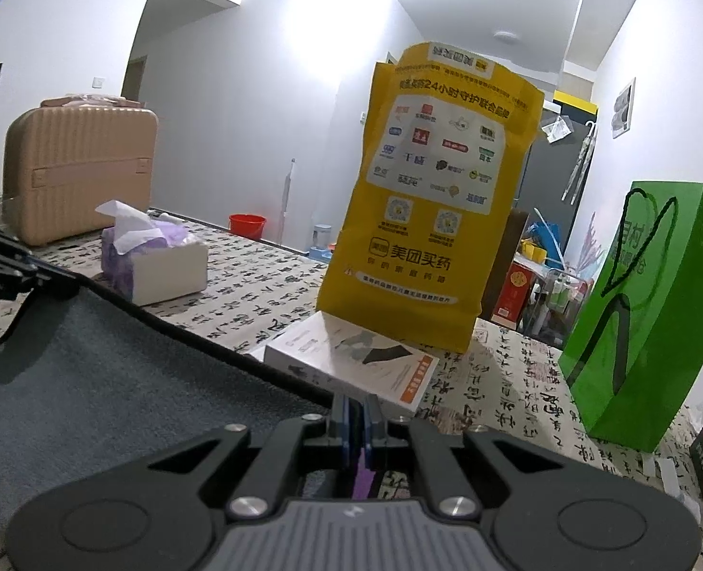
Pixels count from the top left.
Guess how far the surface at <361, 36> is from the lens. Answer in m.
2.441m
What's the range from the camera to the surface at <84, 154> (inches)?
17.4in
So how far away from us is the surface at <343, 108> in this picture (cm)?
265.8cm
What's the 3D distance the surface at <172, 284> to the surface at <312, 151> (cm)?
253.0cm
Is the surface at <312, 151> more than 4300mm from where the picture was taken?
no
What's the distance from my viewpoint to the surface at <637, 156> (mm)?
1195mm
